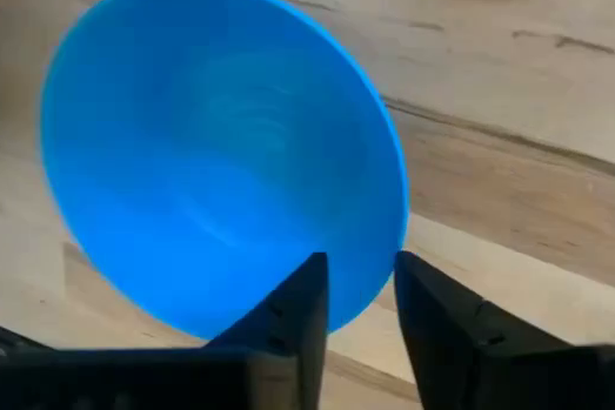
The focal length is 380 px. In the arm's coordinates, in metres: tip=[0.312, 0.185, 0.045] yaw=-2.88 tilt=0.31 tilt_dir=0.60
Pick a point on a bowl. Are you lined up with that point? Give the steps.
Bowl: at (222, 166)
Going straight down, the gripper lands at: (375, 235)
Error right in the image ≈ -0.068 m
Error up in the image ≈ 0.008 m
Image right, in the arm's axes = (cos(yaw), sin(yaw)) = (cos(-2.88), sin(-2.88)) = (-0.966, -0.259)
Image up, in the arm's axes = (-sin(yaw), cos(yaw)) = (0.259, -0.966)
Move = error right · image right + error up · image up = -0.068 · (-0.966, -0.259) + 0.008 · (0.259, -0.966) = (0.068, 0.010) m
Goal = tip + move = (0.312, 0.185) + (0.068, 0.010) = (0.380, 0.195) m
Distance to move = √(0.068² + 0.010²) = 0.069 m
Lined up (within 0.02 m)? 0.069 ≥ 0.02, so no
